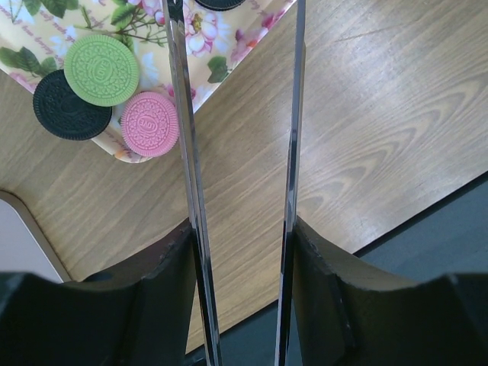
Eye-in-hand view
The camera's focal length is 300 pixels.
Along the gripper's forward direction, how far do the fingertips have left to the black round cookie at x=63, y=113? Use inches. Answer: 3.1
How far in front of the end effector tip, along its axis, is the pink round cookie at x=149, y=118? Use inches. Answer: 3.3
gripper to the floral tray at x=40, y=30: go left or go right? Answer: left
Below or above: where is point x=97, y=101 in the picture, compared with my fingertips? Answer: Above
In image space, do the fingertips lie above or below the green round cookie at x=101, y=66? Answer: Below
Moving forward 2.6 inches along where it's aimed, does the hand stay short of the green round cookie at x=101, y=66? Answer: Yes
